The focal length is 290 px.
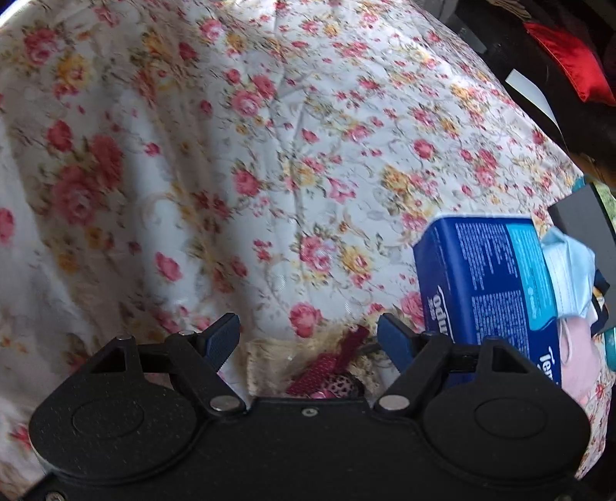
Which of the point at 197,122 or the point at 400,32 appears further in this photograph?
the point at 400,32

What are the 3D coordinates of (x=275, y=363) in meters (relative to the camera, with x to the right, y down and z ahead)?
(-0.020, 0.066, 0.157)

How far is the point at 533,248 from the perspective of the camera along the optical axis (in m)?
0.159

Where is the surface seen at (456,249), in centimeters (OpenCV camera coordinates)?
(8.8, -0.1, 15.9)

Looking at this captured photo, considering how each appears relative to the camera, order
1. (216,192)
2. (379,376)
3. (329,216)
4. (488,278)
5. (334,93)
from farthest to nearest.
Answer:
(334,93)
(329,216)
(216,192)
(379,376)
(488,278)

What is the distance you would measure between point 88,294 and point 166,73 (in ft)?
0.506

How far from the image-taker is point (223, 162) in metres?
0.207

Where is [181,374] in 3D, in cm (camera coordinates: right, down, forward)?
(-3.7, 3.5, 7.0)

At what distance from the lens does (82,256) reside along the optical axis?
9.7 cm

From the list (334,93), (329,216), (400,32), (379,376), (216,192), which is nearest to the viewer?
(379,376)

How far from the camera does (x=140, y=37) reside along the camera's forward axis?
13.0 cm

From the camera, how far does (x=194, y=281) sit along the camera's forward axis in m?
0.149

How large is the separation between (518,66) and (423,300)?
3.041ft

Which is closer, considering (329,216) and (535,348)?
(535,348)

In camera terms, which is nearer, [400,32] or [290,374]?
[290,374]

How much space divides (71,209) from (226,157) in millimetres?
135

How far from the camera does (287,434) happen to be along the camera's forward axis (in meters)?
0.049

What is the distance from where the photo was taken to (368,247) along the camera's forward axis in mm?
218

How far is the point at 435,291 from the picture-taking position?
0.578 ft

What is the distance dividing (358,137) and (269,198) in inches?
4.28

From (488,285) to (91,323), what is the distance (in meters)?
0.210

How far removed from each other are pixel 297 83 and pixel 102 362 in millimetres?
285

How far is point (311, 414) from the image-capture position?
0.056 m
